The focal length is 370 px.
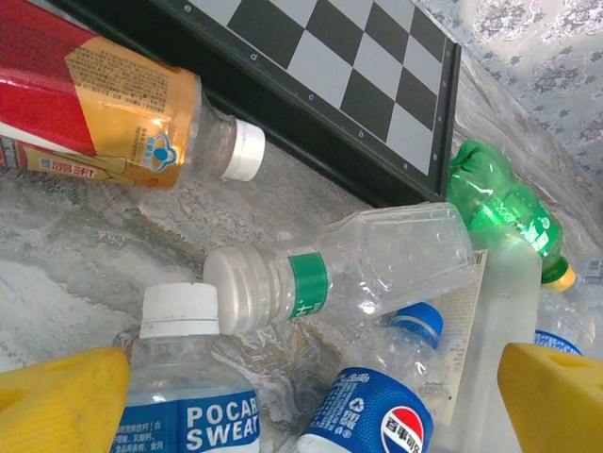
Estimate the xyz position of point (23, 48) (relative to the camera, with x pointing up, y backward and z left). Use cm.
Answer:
(6.1, -12.5, 9.7)

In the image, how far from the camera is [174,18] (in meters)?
0.183

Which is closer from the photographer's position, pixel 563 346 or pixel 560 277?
pixel 563 346

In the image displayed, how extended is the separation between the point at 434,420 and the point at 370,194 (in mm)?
147

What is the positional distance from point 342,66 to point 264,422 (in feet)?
0.715

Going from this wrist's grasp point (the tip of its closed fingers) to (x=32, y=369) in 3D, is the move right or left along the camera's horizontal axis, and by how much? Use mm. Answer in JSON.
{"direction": "left", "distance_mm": 59}

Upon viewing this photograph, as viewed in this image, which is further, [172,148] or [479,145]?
[479,145]

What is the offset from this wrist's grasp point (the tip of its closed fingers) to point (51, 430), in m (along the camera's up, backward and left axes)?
(-0.003, 0.025, 0.049)

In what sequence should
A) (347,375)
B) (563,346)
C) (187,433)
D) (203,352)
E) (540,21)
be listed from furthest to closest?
(540,21)
(563,346)
(347,375)
(203,352)
(187,433)

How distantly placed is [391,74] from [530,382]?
9.36 inches

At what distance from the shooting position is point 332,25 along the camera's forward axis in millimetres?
247

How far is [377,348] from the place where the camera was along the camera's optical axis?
19.9 centimetres

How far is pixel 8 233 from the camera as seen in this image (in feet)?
0.515

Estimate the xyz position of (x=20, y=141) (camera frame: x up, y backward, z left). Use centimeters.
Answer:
(3.1, -13.3, 10.4)

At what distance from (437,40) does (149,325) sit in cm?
32.0

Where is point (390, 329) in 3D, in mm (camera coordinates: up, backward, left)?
(-59, -211, -48)

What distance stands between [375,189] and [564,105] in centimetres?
41.4

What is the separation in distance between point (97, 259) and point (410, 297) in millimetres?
159

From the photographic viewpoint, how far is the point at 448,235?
22.6 centimetres

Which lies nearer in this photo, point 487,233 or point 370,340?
point 370,340

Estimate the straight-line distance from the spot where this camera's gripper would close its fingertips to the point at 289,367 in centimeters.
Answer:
12.5

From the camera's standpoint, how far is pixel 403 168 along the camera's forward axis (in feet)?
0.809

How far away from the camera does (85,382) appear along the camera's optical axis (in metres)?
0.077

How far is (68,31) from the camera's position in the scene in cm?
13.6

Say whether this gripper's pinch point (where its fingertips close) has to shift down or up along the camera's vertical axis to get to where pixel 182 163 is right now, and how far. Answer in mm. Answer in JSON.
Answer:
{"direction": "up", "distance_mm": 62}

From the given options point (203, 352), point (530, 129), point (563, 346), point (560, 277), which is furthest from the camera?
point (530, 129)

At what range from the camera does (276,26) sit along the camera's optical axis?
8.63 inches
